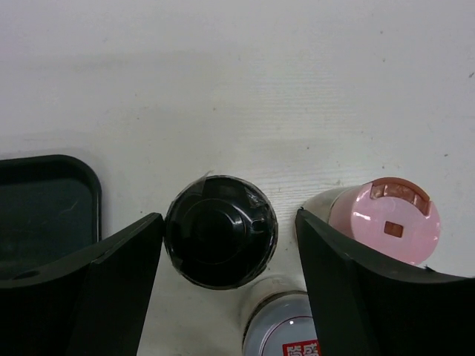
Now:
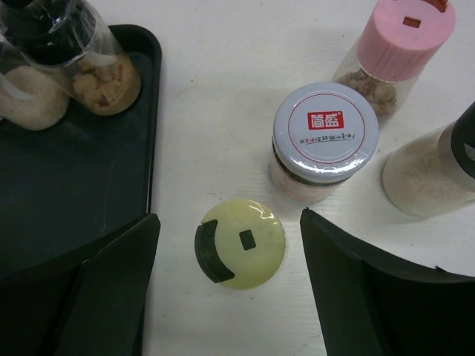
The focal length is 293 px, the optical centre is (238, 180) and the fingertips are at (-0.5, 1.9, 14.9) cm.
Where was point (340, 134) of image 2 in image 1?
out of view
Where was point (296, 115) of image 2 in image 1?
[270, 346]
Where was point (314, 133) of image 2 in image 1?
out of view
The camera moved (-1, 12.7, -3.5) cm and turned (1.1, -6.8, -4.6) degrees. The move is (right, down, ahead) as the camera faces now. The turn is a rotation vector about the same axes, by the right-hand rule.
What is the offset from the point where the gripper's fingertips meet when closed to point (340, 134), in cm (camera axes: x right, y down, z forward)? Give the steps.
Same point in image 1: out of view, so can't triangulate
Estimated depth ≈ 17.0 cm
Right of the camera = (x − centre x) × depth ÷ focal length = (340 − 238) × 17.0 ÷ 293 = 5.9 cm
Down from the camera = (y − centre y) × depth ÷ focal length = (134 − 180) × 17.0 ÷ 293 = -2.7 cm
Offset = (right, down, depth) − fingertips = (5.9, -2.7, 17.0) − (-0.5, 1.9, 14.9) = (6.4, -4.6, 2.1) cm
Would the fingertips close on that exact spot? no
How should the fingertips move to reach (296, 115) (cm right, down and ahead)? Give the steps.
Same point in image 1: (270, 346)
Lens distortion: small
With the camera's turn undone = (270, 346) rotated by (-1.1, 6.8, 4.6) degrees = (292, 360)
Disparity in y = 360 − 115 = 245 px
Pixels from centre = 360 − 180 = 180 px
Depth = (focal length × move down − pixels from centre × move ahead) ÷ disparity = (293 × 12.7 − 180 × (-3.5)) ÷ 245 = (3721.1 − (-630)) ÷ 245 = 4351.1 ÷ 245 = 17.8 cm
Right of the camera = (x − centre x) × depth ÷ focal length = (296 − 238) × 17.8 ÷ 293 = 3.5 cm
Down from the camera = (y − centre y) × depth ÷ focal length = (115 − 180) × 17.8 ÷ 293 = -3.9 cm
Offset = (right, down, depth) − fingertips = (3.5, -3.9, 17.8) − (-0.5, 1.9, 14.9) = (4.0, -5.8, 2.9) cm
Would the fingertips close on that exact spot? no
